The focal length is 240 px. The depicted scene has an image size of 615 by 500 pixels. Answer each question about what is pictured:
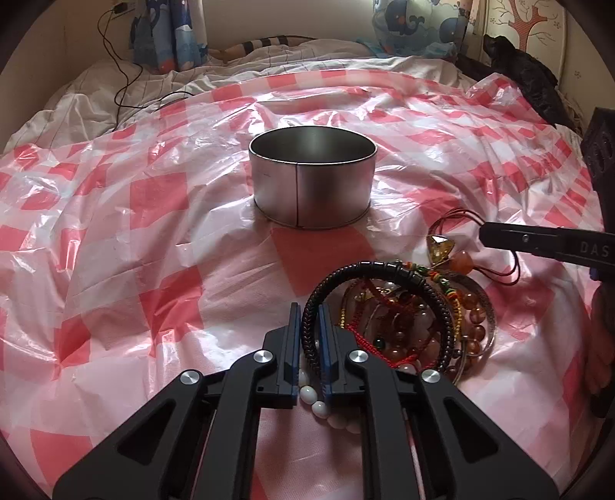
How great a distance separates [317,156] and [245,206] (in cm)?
8.4

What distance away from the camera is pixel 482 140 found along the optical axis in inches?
10.11

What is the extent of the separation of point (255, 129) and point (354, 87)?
29.2 cm

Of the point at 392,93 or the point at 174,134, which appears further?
the point at 392,93

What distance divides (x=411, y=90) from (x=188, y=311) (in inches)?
25.76

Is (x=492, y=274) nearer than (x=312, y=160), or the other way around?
(x=492, y=274)

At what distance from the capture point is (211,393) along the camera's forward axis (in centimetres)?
6.4

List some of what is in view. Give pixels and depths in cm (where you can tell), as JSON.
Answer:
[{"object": "round metal tin", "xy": [311, 185], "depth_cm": 14.5}, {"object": "amber pendant necklace", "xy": [442, 244]}, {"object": "black braided bracelet", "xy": [369, 271]}, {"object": "black cable", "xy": [127, 84]}]

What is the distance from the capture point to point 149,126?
0.33 m

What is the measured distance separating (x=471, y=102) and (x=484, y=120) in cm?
20.5

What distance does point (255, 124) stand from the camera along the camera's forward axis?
257 mm

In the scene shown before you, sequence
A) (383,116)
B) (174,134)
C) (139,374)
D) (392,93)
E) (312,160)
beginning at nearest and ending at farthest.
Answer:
(139,374) → (312,160) → (174,134) → (383,116) → (392,93)

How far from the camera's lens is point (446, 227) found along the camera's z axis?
16.5 centimetres

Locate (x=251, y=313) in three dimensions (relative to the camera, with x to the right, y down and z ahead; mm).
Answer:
(-31, 36, 130)

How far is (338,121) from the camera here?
0.974ft

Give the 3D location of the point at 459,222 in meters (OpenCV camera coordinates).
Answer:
(0.130, -0.024, 0.170)

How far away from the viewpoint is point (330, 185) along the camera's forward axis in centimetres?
14.6

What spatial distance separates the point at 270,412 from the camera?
9.6 centimetres
